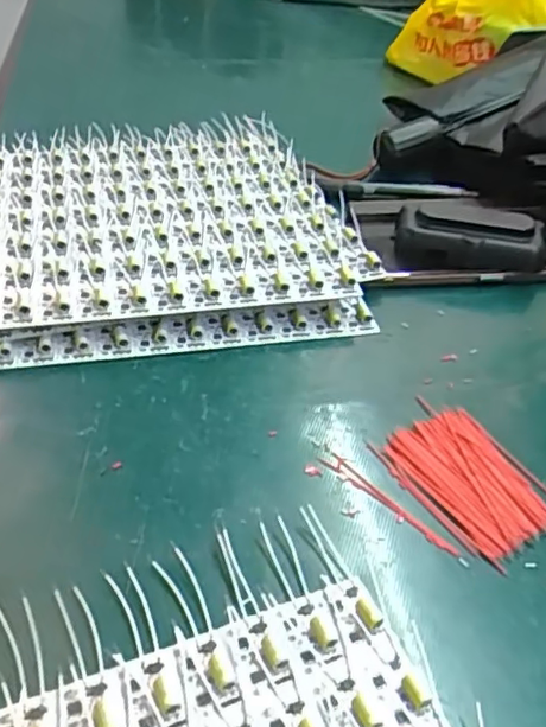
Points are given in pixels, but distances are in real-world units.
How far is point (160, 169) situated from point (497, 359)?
29.9 centimetres

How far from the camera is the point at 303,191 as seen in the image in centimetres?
55.5

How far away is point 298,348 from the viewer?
1.480 feet

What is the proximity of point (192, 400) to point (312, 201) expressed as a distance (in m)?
0.22

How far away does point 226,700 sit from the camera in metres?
0.28

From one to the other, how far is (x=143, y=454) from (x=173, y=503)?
35mm

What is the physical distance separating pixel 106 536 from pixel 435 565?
5.97 inches

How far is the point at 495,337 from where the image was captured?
466 millimetres

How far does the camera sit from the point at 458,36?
0.73 m

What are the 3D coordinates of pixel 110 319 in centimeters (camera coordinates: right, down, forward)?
(-9.7, -2.6, 42.9)

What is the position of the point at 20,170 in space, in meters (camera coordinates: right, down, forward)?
(-0.198, -0.152, 0.554)

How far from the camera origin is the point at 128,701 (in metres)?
0.28

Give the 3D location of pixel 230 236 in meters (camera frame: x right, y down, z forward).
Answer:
(-0.029, -0.089, 0.496)

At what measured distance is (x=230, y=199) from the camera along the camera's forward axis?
534mm

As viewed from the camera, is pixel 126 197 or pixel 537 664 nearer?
pixel 537 664

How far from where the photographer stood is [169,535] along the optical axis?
1.102ft

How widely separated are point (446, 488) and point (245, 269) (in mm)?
194

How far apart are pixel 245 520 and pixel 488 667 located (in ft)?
0.40

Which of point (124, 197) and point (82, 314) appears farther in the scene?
point (124, 197)

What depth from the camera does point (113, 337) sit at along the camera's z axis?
0.43m

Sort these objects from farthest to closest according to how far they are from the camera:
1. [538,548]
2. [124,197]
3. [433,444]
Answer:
[124,197], [433,444], [538,548]

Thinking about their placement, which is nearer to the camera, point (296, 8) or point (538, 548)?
point (538, 548)

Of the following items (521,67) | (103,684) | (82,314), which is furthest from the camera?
(521,67)
